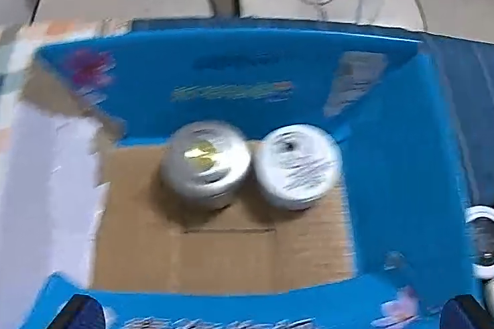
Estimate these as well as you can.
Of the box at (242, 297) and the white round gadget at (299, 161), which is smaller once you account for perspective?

The white round gadget.

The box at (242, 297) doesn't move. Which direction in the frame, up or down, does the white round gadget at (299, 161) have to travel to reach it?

Down.

